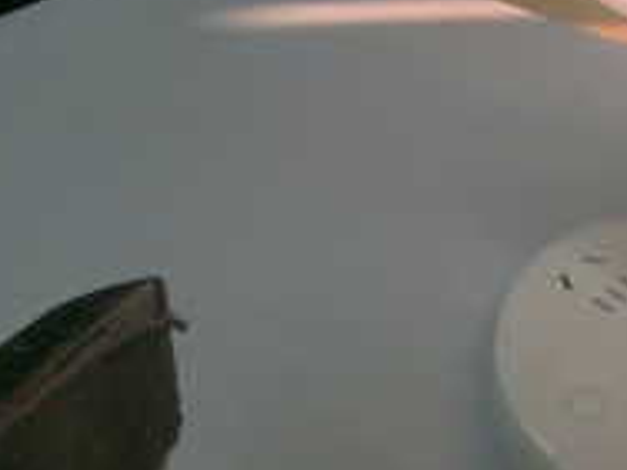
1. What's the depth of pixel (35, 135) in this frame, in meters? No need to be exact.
around 0.38m
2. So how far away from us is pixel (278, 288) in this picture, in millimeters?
around 280mm
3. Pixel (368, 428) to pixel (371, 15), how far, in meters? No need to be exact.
around 0.27m
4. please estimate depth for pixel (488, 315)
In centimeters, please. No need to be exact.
around 25cm
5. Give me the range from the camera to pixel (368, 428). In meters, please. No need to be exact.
around 0.23m
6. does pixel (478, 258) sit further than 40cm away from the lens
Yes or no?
no
